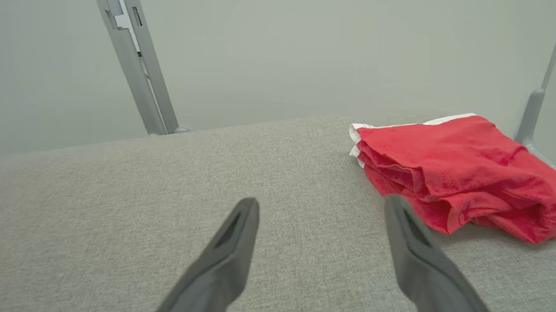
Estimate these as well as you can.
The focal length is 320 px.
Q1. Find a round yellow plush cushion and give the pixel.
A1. I can't see the round yellow plush cushion here.

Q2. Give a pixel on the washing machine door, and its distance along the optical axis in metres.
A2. I'd need a view that shows the washing machine door, and this one doesn't.

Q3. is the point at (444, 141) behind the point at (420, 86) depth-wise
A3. nope

